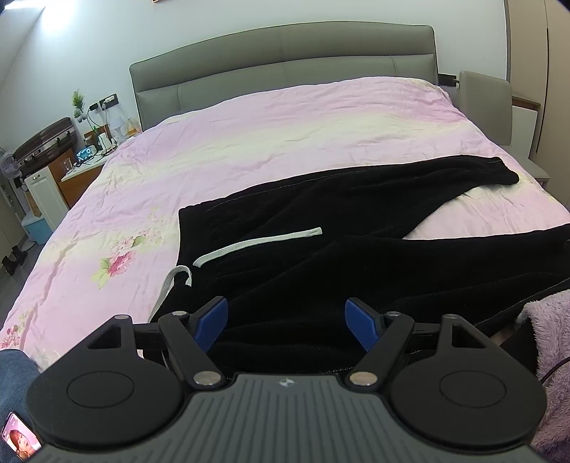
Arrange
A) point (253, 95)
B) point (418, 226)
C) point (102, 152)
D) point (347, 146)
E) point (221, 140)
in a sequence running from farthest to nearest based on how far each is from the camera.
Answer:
point (102, 152) → point (253, 95) → point (221, 140) → point (347, 146) → point (418, 226)

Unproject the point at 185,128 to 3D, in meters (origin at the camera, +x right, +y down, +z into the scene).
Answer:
(-0.442, -0.472, 1.029)

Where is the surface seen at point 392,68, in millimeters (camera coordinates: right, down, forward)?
(596, -951, 1198)

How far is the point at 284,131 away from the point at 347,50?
0.81 metres

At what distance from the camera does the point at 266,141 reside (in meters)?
0.88

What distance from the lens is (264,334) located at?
13.44 inches

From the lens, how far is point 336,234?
1.567 feet

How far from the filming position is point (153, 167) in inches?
34.78

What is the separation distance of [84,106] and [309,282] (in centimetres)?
216.0

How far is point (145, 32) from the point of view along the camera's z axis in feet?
3.77

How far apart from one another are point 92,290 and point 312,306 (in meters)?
0.46

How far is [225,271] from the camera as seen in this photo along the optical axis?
1.391 feet

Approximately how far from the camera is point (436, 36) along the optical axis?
1144 millimetres

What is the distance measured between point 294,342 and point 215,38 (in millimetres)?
1615

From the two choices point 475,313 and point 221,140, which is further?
point 221,140

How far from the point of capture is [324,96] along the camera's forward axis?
1.03 metres

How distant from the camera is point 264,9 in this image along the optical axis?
3.738 feet

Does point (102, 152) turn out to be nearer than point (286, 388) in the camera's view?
No

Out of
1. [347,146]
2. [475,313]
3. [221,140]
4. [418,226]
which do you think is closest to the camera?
[475,313]

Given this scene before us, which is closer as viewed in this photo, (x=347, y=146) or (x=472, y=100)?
(x=347, y=146)

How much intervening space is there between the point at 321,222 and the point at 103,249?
0.53 m

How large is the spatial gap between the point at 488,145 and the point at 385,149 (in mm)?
406

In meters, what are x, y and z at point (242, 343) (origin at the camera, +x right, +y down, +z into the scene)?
(-0.060, 0.144, 0.331)
